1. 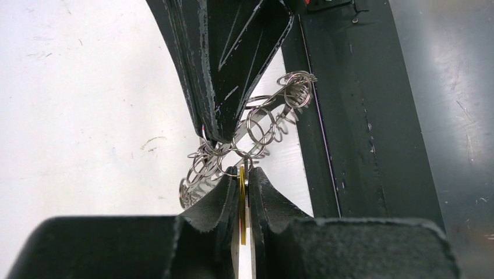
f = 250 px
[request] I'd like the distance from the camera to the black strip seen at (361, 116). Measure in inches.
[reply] about 14.2 inches
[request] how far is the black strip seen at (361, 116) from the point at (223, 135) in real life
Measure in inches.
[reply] about 11.4 inches
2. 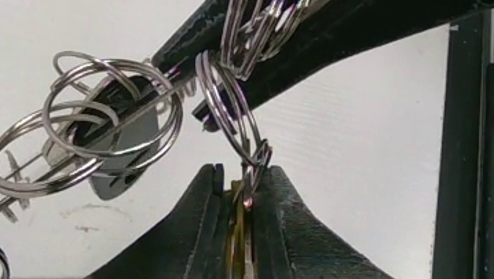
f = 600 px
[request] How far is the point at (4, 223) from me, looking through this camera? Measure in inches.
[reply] about 15.5 inches
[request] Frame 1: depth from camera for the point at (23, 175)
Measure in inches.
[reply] about 17.4 inches
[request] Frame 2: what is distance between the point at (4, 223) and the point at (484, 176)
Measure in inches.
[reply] about 13.4 inches
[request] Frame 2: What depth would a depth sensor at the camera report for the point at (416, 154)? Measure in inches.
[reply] about 17.6 inches
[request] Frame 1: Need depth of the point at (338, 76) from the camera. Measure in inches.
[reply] about 14.6 inches
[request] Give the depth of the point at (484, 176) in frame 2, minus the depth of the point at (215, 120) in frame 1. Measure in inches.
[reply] 12.5 inches
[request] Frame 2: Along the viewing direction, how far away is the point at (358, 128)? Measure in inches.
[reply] about 17.9 inches
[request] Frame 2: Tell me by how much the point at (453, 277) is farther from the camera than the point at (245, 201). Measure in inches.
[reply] about 11.4 inches
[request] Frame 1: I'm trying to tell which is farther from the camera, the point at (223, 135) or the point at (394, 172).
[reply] the point at (394, 172)
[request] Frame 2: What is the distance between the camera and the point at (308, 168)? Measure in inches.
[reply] about 17.1 inches
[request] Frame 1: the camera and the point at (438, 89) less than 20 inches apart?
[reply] yes
